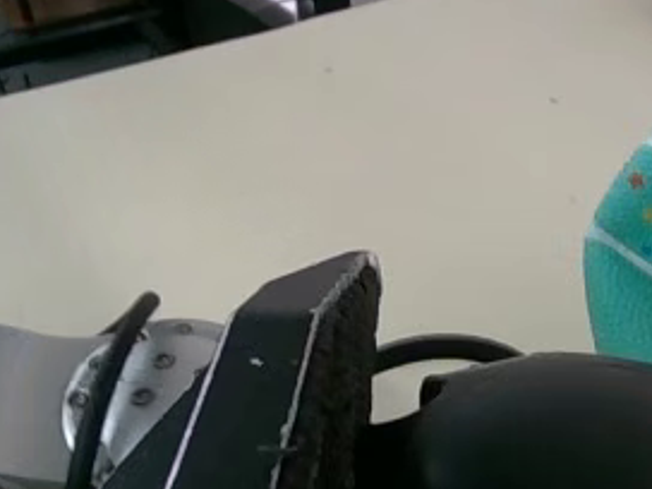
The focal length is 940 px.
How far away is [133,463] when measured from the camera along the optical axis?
7.0 cm

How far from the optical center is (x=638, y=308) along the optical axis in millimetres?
265

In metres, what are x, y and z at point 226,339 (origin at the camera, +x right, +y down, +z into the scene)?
(-0.008, 0.007, 0.076)

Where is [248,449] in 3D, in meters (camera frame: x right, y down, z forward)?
(-0.005, 0.014, 0.066)

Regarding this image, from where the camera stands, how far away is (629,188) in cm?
27.6

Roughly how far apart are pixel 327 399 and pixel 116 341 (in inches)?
7.16

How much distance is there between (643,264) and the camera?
0.27 m

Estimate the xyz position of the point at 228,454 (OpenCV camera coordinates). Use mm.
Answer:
(-6, 14, 66)

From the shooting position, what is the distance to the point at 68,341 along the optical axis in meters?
0.26

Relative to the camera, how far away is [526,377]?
0.08m

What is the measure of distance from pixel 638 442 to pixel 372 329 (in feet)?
0.10

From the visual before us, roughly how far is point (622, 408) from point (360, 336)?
2.6cm

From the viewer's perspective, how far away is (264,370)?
0.07 m

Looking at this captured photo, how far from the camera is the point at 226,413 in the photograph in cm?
6.9

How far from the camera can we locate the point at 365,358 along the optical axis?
0.09 meters

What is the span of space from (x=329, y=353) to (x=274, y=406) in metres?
0.01
